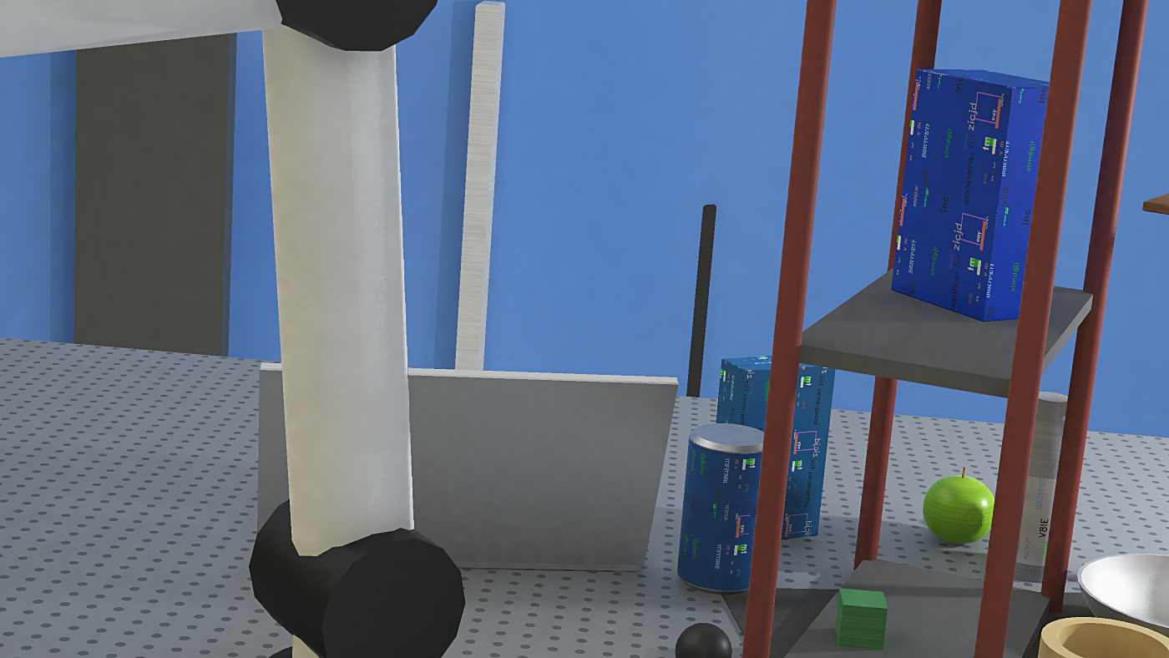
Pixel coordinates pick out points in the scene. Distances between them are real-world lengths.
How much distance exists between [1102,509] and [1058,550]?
11.78 inches

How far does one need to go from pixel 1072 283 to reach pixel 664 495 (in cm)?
286.1

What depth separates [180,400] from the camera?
1858 mm

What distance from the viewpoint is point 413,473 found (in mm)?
1406

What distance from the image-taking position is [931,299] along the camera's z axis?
1328mm

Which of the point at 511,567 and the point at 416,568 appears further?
the point at 511,567

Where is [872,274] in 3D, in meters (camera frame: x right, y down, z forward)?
(0.630, -0.119, 4.067)

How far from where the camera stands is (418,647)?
1.141 metres

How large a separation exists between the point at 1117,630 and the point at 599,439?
39.8 centimetres

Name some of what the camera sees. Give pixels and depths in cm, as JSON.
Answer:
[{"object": "laptop", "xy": [517, 464], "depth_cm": 140.9}, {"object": "box", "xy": [969, 190], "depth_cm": 128.7}]

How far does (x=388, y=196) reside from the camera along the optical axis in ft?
3.536

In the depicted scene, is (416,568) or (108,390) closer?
(416,568)

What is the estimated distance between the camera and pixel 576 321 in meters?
3.772

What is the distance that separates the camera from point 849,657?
52.09 inches

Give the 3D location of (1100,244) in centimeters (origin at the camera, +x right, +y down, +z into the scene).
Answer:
(38.6, -6.4, 139.5)

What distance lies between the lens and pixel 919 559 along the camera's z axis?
1566 millimetres

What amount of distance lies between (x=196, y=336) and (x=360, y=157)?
88.98 inches

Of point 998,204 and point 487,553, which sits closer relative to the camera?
point 998,204
